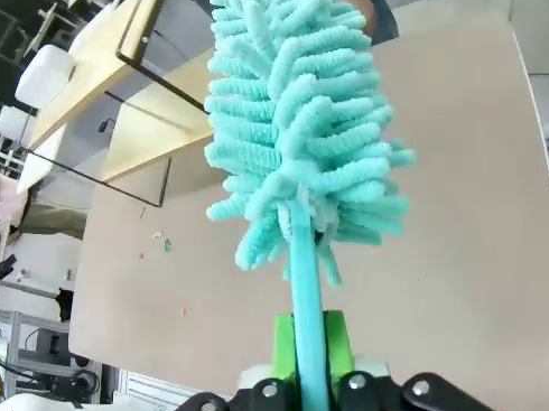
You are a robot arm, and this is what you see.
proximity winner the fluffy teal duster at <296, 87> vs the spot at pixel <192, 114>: the fluffy teal duster at <296, 87>
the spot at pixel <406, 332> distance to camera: 0.504 m
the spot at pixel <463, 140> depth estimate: 0.523 m
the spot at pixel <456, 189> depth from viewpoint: 0.511 m
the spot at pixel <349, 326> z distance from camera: 0.569 m
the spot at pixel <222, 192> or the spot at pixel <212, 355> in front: the spot at pixel <212, 355>
